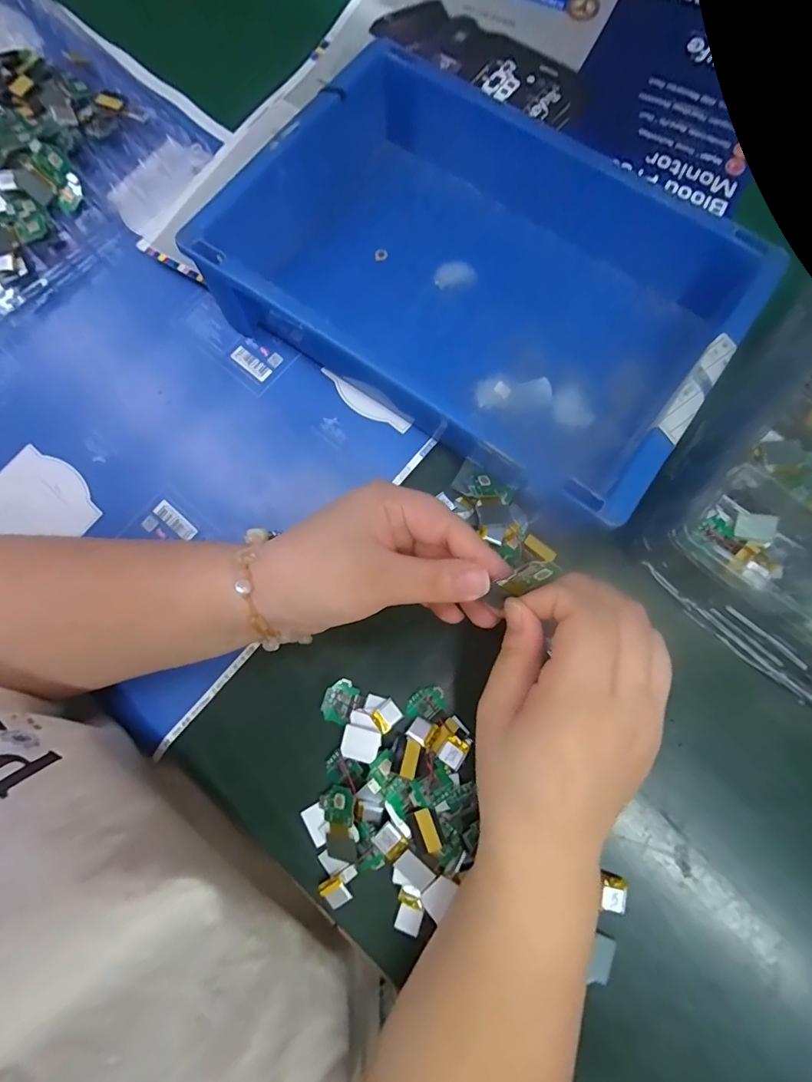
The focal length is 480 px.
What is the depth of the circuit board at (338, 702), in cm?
29.4
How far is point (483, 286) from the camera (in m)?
0.280
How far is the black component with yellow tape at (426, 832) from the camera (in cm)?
26.9
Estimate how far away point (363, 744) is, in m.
0.283
